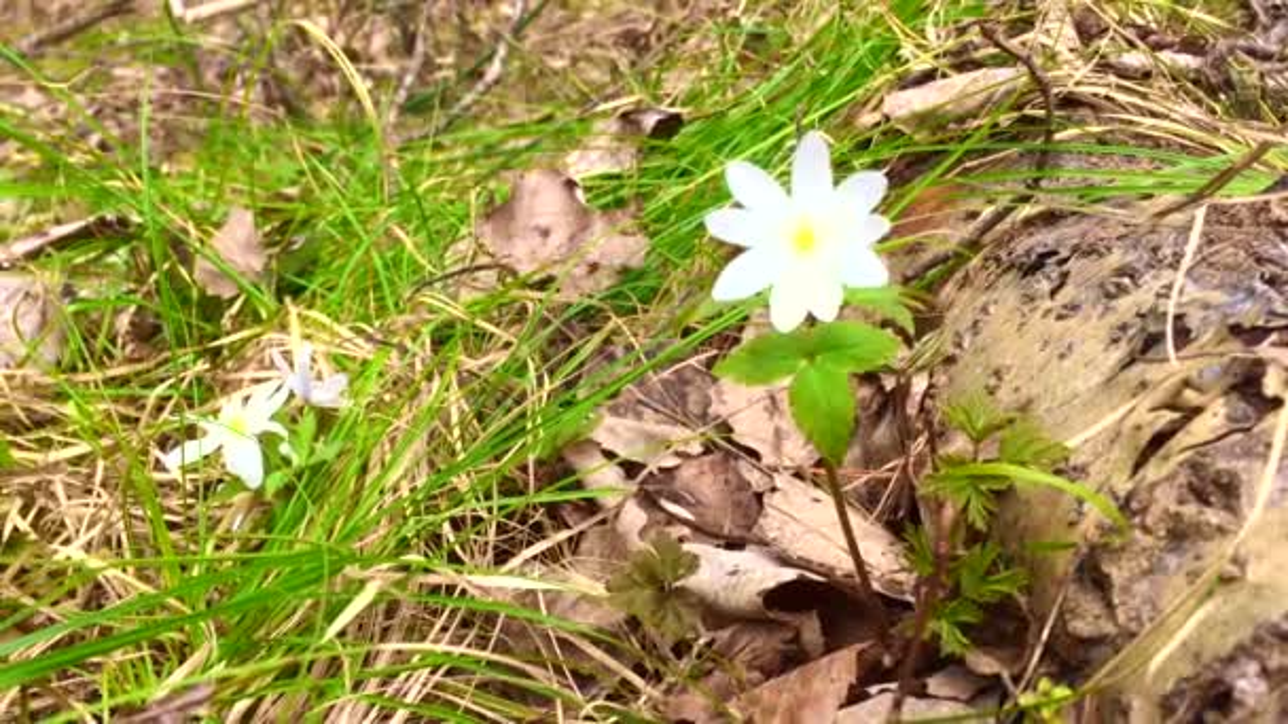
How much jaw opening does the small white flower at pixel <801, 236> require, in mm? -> 39 millimetres
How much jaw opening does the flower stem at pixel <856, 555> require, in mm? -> 2 millimetres
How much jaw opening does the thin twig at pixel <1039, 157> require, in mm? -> 4 millimetres
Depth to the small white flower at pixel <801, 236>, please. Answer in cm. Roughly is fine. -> 36 centimetres
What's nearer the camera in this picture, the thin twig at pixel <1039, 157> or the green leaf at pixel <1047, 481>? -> the green leaf
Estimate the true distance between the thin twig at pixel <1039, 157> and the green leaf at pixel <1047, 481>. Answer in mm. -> 140 millimetres
